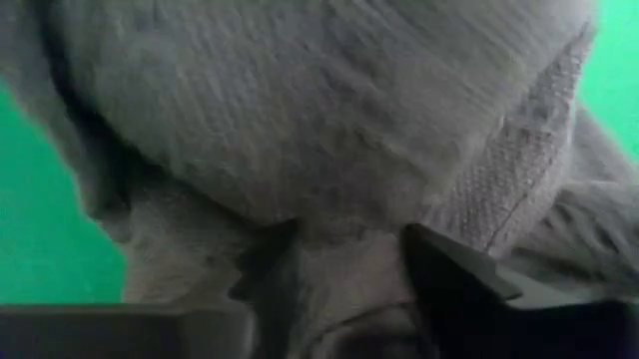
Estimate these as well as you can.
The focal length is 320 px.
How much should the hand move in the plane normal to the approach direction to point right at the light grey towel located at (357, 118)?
Right: 0.001 m and up: 0.038 m.
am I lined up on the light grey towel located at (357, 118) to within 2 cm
no
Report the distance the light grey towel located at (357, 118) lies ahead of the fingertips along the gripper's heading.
Approximately 0.008 m.
